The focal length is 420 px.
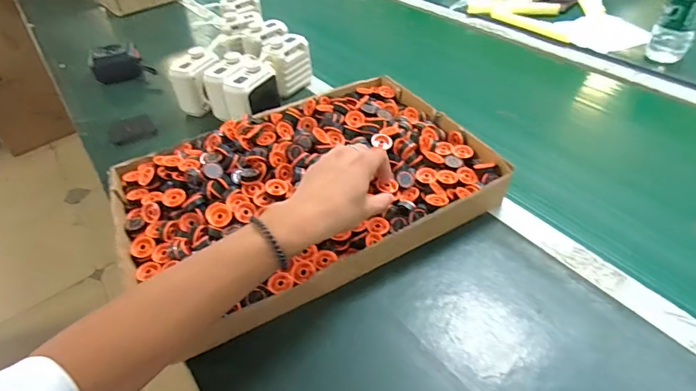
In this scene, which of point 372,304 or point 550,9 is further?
point 550,9

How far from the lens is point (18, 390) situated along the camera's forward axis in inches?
10.73

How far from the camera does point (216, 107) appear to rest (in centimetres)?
75.4

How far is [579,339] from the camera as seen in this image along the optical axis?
1.370 feet

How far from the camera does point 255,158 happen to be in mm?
544

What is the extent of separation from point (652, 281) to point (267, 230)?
0.513 metres

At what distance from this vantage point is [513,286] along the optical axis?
469 mm

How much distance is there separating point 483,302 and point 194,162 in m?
0.409

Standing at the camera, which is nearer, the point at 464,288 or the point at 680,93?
the point at 464,288

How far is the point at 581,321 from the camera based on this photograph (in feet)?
1.414

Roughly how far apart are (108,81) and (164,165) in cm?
53.6

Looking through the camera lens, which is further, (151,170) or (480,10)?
(480,10)

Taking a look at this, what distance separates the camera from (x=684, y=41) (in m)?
0.769

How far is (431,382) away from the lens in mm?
394

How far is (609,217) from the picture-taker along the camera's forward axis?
0.581 m

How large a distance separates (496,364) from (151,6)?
4.435ft

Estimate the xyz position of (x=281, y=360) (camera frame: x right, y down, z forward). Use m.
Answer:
(-0.067, 0.166, 0.419)

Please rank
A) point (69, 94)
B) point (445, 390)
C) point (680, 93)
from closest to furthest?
point (445, 390) < point (680, 93) < point (69, 94)

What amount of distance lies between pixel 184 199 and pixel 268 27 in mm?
479

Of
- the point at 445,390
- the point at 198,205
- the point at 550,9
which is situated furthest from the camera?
the point at 550,9

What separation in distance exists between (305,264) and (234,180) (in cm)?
15.6

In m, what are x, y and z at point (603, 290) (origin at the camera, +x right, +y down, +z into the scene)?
(0.282, 0.105, 0.459)

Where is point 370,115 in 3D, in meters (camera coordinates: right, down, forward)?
(0.034, -0.119, 0.620)
